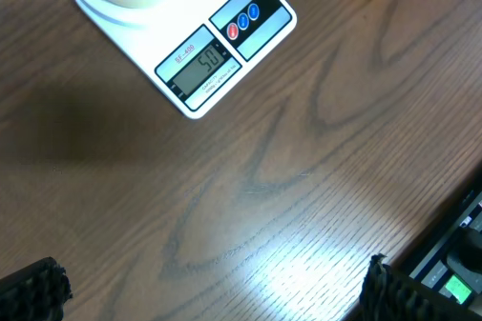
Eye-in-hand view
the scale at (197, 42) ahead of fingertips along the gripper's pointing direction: 250 millimetres
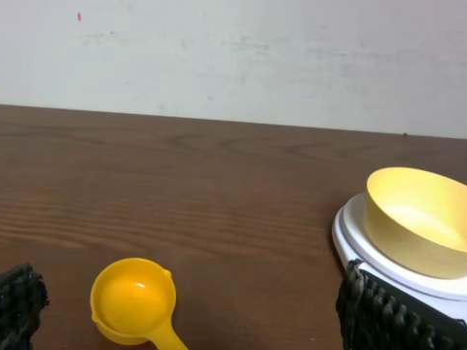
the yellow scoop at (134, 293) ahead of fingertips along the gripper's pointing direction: 124 millimetres
